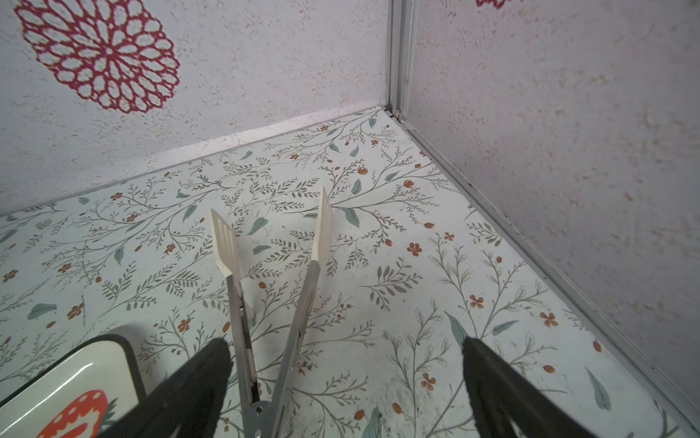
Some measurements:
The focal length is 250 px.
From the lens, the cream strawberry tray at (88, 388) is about 0.225 m away.
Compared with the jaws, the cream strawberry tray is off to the left.
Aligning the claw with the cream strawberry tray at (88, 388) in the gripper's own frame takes 0.237 m to the left and 0.149 m down.
